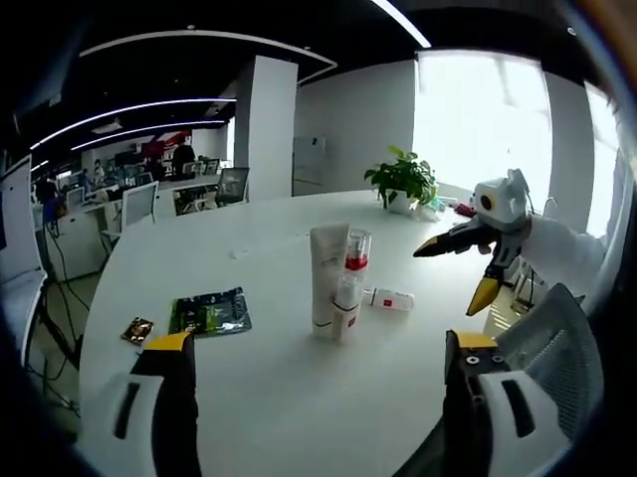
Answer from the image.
**Question:** How far is the white round table near column 249, row 388 from me, looking through this camera?
**Answer:** 213 mm.

**Question:** From where this photo was taken, how far away is the tall white tube near column 326, row 276?
**Answer:** 267 mm.

**Question:** Between the white round table near column 249, row 388 and the dark green packet near column 210, row 313, how far is it?
**Answer:** 173 mm.

**Question:** Depth comparison between the dark green packet near column 210, row 313 and the potted plant near column 403, row 181: which is farther?
**Answer:** The potted plant.

**Question:** Kindly provide the distance between the spot at pixel column 386, row 262 and the small white bottle near column 345, row 307.
**Answer:** 327 mm.

**Question:** So how far is the tall white tube near column 326, row 276 from the potted plant near column 403, row 181?
**Answer:** 894 mm.

